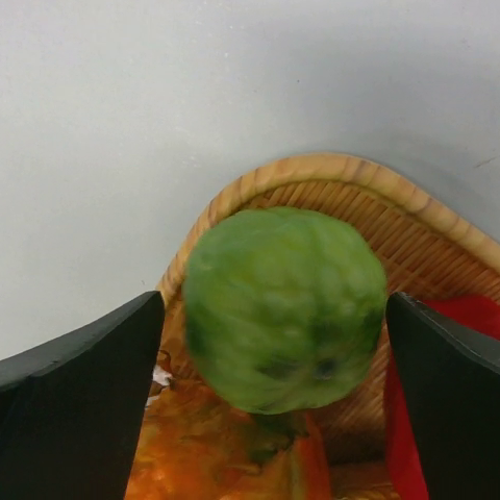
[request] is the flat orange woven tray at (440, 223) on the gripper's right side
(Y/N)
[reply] Y.
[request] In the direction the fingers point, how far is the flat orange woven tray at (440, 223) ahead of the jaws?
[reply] 30 millimetres.
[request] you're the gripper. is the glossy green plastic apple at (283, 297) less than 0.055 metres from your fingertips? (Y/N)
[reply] Y.
